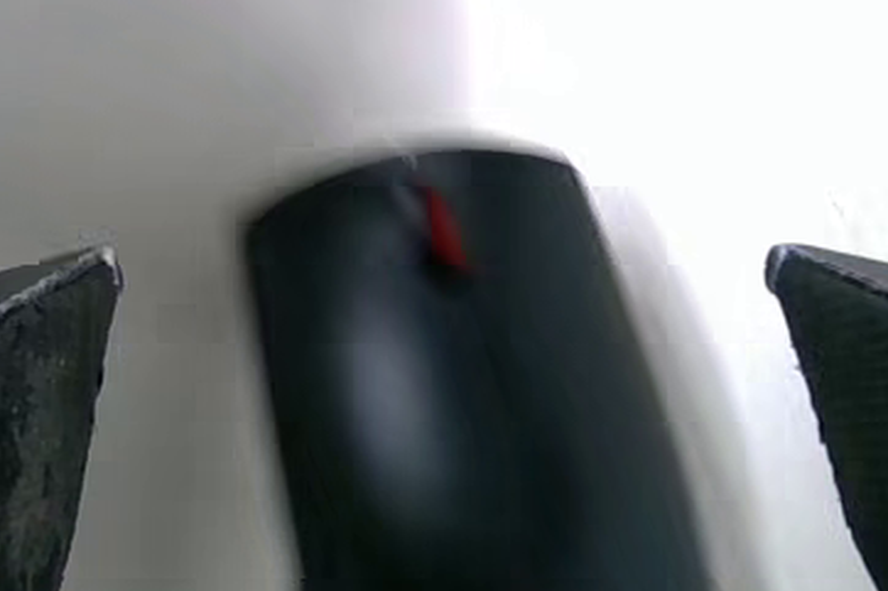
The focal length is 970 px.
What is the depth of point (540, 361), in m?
0.14
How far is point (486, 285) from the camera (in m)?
0.15
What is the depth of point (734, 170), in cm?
19.0
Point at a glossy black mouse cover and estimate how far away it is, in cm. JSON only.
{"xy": [464, 359], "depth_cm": 14.3}
